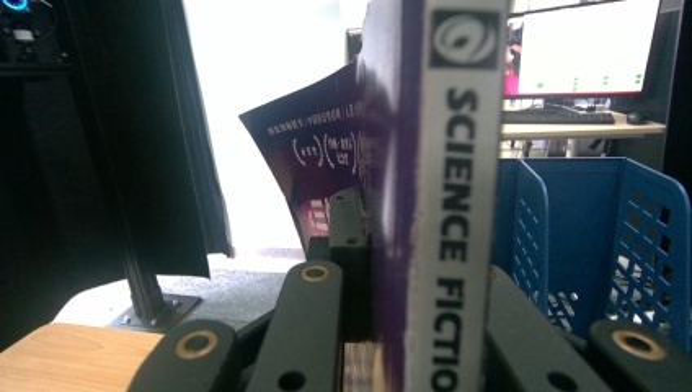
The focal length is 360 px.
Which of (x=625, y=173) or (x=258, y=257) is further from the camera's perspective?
(x=258, y=257)

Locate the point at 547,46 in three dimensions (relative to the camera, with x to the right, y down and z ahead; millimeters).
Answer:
(862, -635, 1501)

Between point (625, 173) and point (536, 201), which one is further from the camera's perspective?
point (625, 173)

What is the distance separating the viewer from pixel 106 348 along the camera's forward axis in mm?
512

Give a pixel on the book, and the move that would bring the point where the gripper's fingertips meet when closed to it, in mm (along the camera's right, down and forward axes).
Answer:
(452, 203), offset (4, -6, -71)

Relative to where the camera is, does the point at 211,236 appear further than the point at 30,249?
Yes

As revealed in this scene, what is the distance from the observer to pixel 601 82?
1.437m

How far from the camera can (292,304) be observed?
0.208 ft

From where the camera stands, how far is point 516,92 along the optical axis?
1628 millimetres

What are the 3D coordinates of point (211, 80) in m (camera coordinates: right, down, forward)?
(-0.685, -0.587, 1.810)

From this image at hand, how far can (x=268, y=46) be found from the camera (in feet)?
5.630

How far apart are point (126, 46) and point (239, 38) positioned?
1.914 feet

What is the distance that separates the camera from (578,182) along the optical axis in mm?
306

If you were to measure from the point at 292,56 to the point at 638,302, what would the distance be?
1.689m

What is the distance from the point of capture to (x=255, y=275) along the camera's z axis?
189.1cm

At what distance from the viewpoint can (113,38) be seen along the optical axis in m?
1.259

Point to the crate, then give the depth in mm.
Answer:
(621, 237), 300 mm

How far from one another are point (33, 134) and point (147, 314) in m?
0.826

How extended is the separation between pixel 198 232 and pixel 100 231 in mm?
382
